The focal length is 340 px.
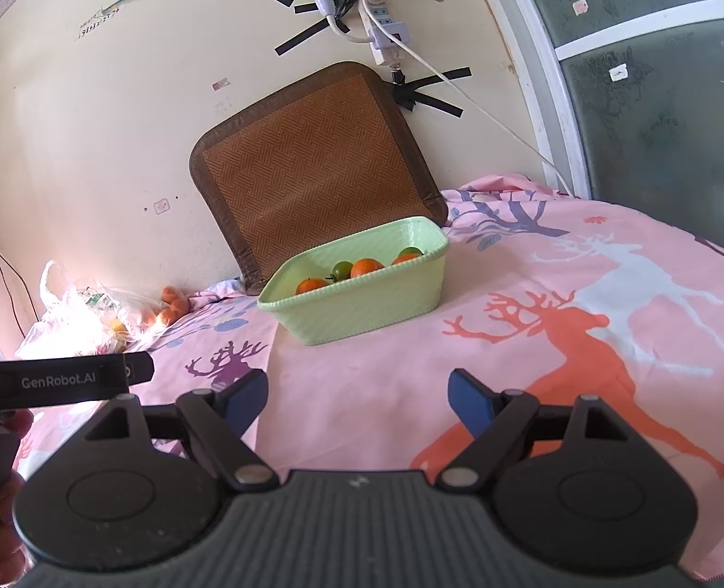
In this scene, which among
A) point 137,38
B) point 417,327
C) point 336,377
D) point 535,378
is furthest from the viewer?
point 137,38

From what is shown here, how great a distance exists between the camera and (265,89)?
0.521 m

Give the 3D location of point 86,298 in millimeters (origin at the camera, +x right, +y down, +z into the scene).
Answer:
(-527, 10, 518)

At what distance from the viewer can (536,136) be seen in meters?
0.573

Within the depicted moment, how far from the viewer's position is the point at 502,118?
56.5 centimetres

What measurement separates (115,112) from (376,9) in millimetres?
530

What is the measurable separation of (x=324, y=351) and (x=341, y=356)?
0.020 m

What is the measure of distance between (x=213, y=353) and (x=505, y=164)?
0.586 m

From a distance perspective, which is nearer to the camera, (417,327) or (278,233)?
(417,327)

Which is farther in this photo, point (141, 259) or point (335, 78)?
point (141, 259)

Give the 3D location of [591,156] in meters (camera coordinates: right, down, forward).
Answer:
(0.393, -0.232, 0.468)

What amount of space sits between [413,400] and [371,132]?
1.570 ft

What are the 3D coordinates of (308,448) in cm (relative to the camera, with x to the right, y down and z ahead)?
(-3.0, 8.9, 18.6)

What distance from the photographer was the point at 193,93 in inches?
19.98

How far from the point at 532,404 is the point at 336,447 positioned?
129mm

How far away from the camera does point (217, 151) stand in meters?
0.538

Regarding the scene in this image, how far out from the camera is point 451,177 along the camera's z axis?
59.8cm

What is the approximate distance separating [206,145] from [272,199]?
162 millimetres

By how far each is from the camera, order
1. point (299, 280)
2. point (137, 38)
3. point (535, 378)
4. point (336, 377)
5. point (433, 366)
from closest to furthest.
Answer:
point (535, 378) < point (433, 366) < point (336, 377) < point (299, 280) < point (137, 38)

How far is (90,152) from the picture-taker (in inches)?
20.19

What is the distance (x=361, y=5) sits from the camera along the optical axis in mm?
444

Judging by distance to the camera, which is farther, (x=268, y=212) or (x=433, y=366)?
(x=268, y=212)

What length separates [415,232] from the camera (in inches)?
14.97
